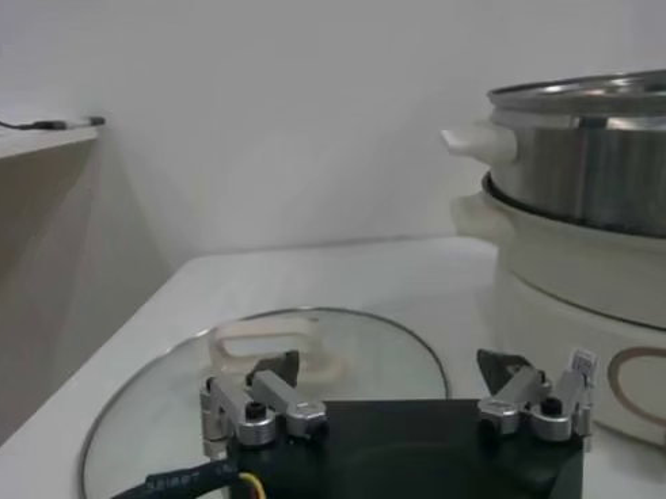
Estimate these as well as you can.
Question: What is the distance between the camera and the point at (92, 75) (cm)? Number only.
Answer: 62.8

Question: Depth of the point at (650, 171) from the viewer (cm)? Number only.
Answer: 21.4

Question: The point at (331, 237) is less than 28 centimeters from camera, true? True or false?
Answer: False

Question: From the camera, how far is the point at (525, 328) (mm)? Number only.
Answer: 318

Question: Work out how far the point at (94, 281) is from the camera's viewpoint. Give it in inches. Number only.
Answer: 29.3

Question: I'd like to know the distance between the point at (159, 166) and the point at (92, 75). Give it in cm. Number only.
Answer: 14.2

